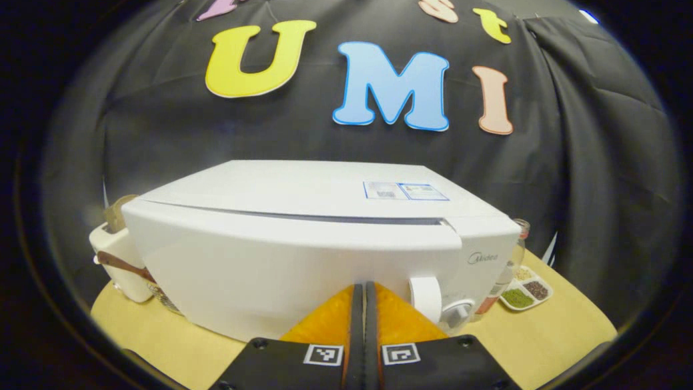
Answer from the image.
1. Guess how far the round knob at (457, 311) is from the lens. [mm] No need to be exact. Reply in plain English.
179 millimetres, roughly.
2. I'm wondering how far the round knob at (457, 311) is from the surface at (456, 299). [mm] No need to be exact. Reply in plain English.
Approximately 21 millimetres.
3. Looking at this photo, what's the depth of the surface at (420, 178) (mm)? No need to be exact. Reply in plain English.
Roughly 311 millimetres.
